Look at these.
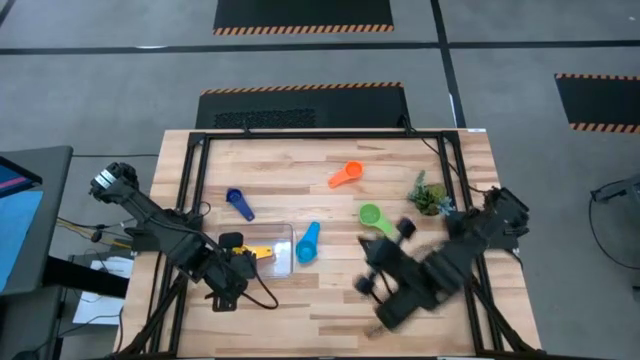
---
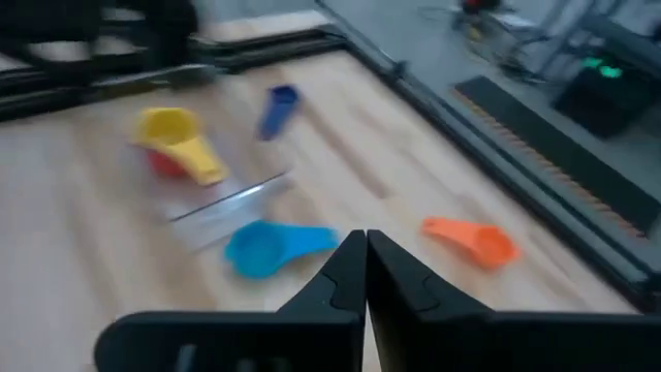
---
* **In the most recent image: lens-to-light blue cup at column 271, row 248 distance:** 41cm.
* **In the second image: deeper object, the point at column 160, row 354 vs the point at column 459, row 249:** The point at column 459, row 249.
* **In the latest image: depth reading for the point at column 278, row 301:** 40cm.
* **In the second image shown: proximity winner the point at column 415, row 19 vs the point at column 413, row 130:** The point at column 413, row 130.
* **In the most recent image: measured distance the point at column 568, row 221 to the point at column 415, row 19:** 307cm.
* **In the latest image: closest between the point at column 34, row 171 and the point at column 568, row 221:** The point at column 34, row 171.
